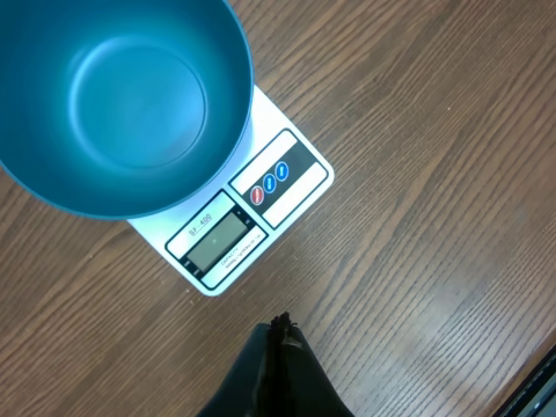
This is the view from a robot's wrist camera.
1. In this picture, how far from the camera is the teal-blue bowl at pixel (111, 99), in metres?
0.288 metres, roughly.
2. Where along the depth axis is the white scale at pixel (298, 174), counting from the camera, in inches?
12.5 inches, roughly.
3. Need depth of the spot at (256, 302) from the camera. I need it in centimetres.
The depth is 33.0 centimetres.
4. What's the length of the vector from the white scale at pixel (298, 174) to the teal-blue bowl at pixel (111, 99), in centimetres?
Approximately 15.7 centimetres.
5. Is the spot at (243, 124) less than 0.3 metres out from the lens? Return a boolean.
true
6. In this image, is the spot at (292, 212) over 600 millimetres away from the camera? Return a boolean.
false
